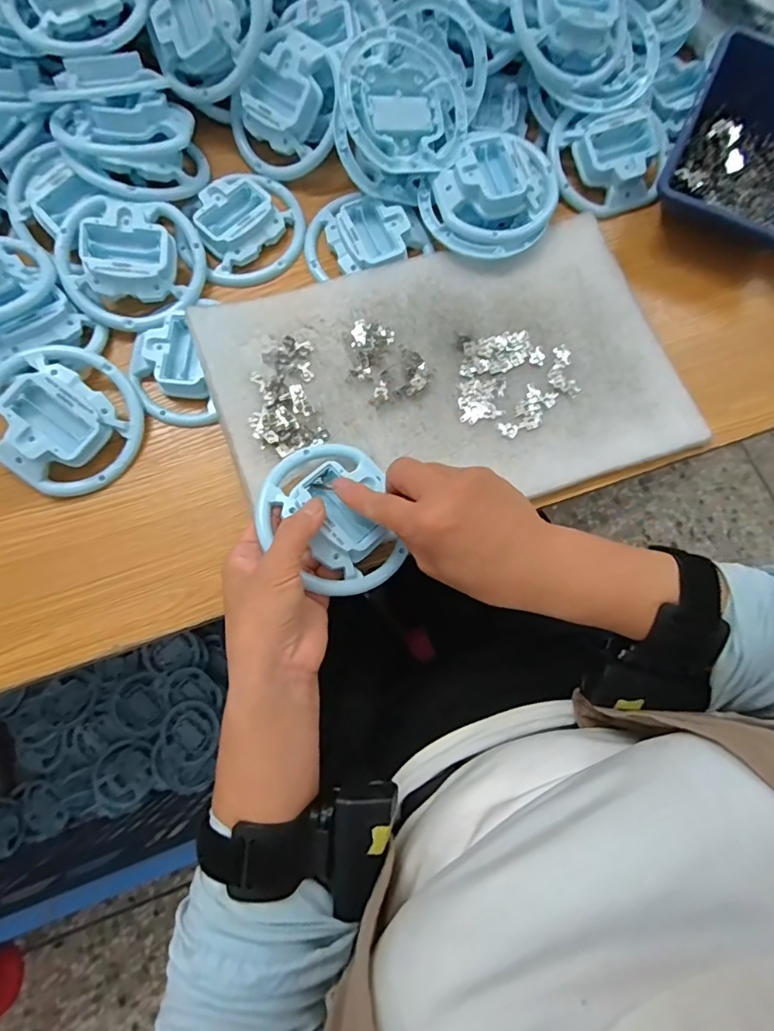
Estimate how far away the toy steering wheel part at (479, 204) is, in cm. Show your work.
Opposite edges: (417, 197), (558, 197)
True size ≈ 11.2 cm
Size in pixels = 558 − 417 = 141 px
Focal length ≈ 510 px
Depth = focal length × true size ÷ size in pixels = 510 × 11.2 ÷ 141 = 40.5 cm
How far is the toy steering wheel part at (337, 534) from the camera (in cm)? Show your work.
Opposite edges: (328, 443), (328, 597)
True size ≈ 10.1 cm
Size in pixels = 597 − 443 = 154 px
Depth = focal length × true size ÷ size in pixels = 510 × 10.1 ÷ 154 = 33.4 cm
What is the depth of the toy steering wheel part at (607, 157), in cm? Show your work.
Opposite edges: (547, 151), (668, 151)
True size ≈ 10.0 cm
Size in pixels = 668 − 547 = 121 px
Depth = focal length × true size ÷ size in pixels = 510 × 10.0 ÷ 121 = 42.1 cm
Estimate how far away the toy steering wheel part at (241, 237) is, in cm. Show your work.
Opposite edges: (192, 223), (306, 223)
True size ≈ 9.1 cm
Size in pixels = 306 − 192 = 114 px
Depth = focal length × true size ÷ size in pixels = 510 × 9.1 ÷ 114 = 40.7 cm
